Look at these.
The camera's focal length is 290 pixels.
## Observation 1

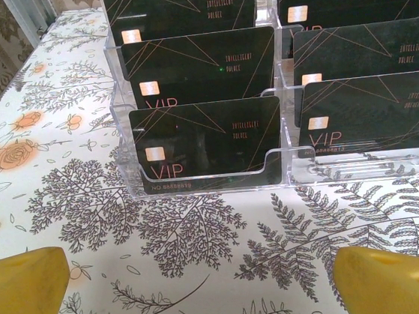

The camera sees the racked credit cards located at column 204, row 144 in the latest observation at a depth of 169 mm.
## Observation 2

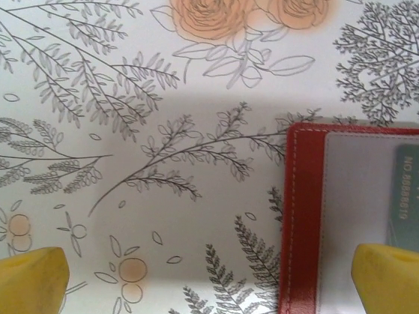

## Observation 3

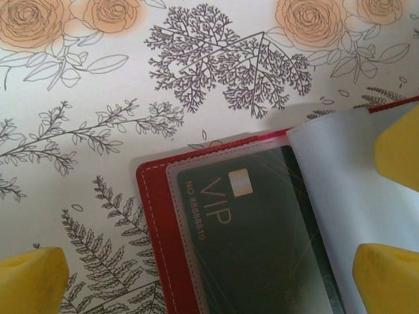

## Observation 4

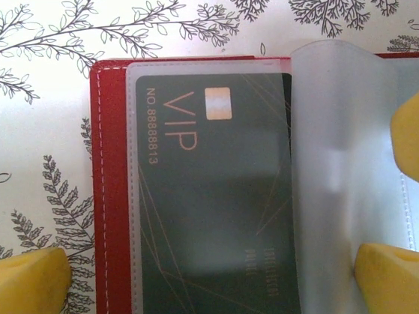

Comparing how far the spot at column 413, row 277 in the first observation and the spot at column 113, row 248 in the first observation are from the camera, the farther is the spot at column 113, row 248 in the first observation.
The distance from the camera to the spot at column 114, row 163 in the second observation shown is 134 mm.
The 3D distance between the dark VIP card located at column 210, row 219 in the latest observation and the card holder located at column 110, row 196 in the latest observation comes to 34 mm.
